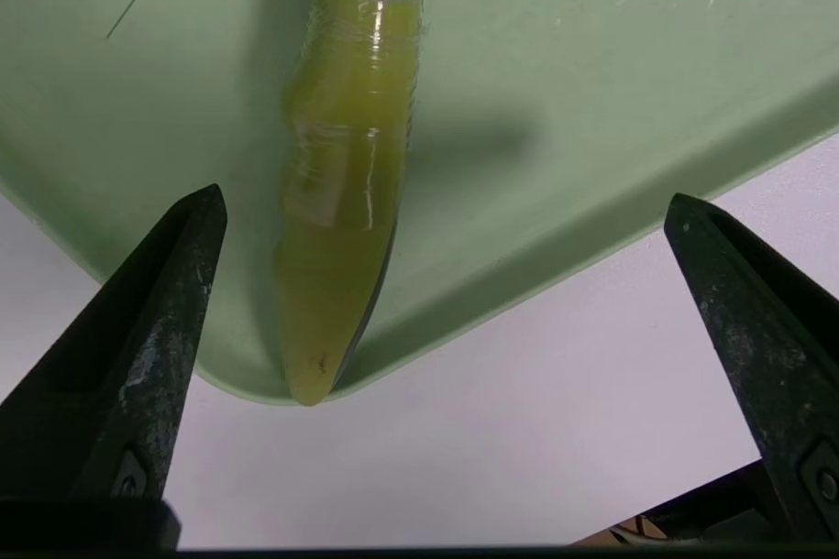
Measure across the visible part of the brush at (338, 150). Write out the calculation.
Physical span: about 2.4 cm
Edges: (294, 145), (406, 158)
Span in the image = sqrt((406 - 294)^2 + (158 - 145)^2) = 113 px
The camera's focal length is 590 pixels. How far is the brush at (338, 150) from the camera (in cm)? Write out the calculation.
Distance = focal length * physical span / span in the image = 590 * 2.4 / 113 = 12.5 cm
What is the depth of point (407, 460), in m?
0.214
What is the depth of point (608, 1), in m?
0.144
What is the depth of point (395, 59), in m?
0.116
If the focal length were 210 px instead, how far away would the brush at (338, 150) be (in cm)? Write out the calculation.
Distance = focal length * physical span / span in the image = 210 * 2.4 / 113 = 4.5 cm
